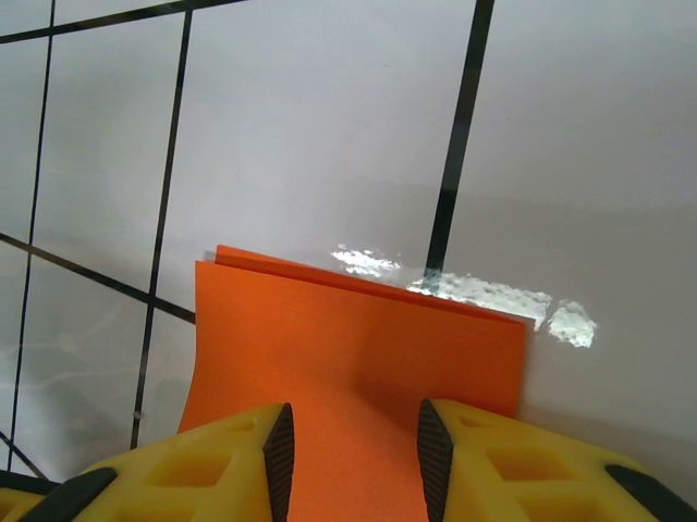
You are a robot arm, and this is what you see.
Work out which of the spot at pixel (x=518, y=221) and the spot at pixel (x=270, y=219) is closer to the camera.

spot at pixel (x=518, y=221)

Work out which of the doubled paper at pixel (x=359, y=348) and the spot at pixel (x=148, y=433) is closer to the camera.

doubled paper at pixel (x=359, y=348)

From this vantage point, how far off is the spot at pixel (x=428, y=312)? (in mm) Leave out the unit.

94

Range to the spot at pixel (x=334, y=196)? (in mm) Leave out the unit.

109

Looking at this photo, what's the depth of the spot at pixel (x=379, y=275)? (in mm) Leave out the unit.

102

Estimate depth: the spot at pixel (x=285, y=127). (in mm) Leave out the unit.

117

How distant is the doubled paper at pixel (x=359, y=348) from the spot at pixel (x=428, y=312)? (in mm) Leave out the unit.

19

How far is the spot at pixel (x=334, y=196) away from the spot at pixel (x=518, y=221)? (in mm) Leave out the unit.

45

